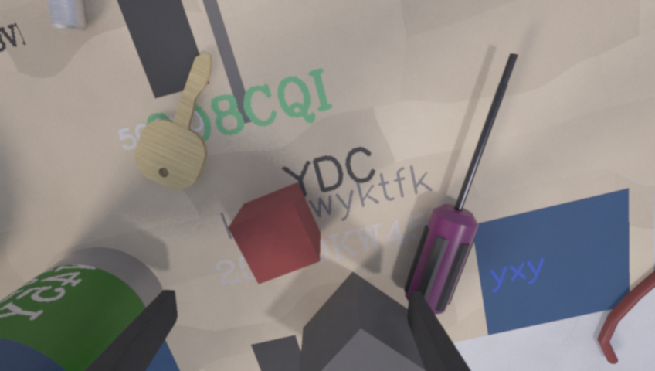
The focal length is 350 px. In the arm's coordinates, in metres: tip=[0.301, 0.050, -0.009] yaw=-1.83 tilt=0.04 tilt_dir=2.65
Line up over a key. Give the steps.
Key: pixel (176, 137)
Where the gripper would land: (297, 270)
Error right in the image ≈ -0.045 m
Error up in the image ≈ 0.058 m
Image right, in the arm's axes = (cos(yaw), sin(yaw)) = (cos(-1.83), sin(-1.83)) = (-0.256, -0.967)
Image up, in the arm's axes = (-sin(yaw), cos(yaw)) = (0.967, -0.256)
Move = error right × image right + error up × image up = -0.045 × (-0.256, -0.967) + 0.058 × (0.967, -0.256) = (0.068, 0.029) m
Target = tip + move = (0.301, 0.050) + (0.068, 0.029) = (0.369, 0.079) m
Length of the move = √(0.068² + 0.029²) = 0.074 m
Lined up to begin with (within 0.02 m)? 0.074 ≥ 0.02, so no
